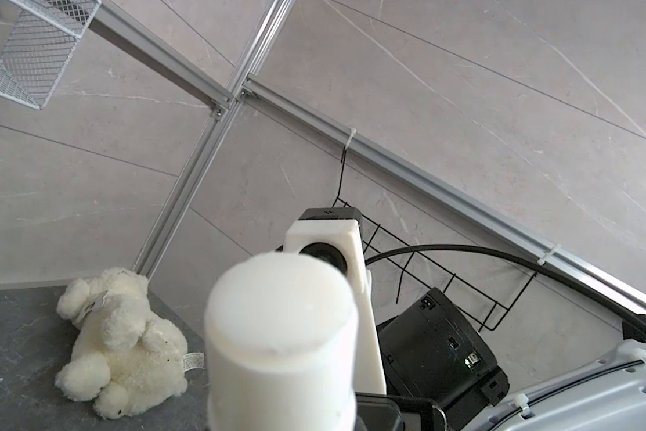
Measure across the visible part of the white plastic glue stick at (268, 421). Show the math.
True size: about 2.2 cm
Endpoints: (208, 421), (354, 421)
Size in the image = 354 - 208 = 146 px
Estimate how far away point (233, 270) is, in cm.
6.1
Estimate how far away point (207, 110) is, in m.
0.83
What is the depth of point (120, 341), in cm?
47.9
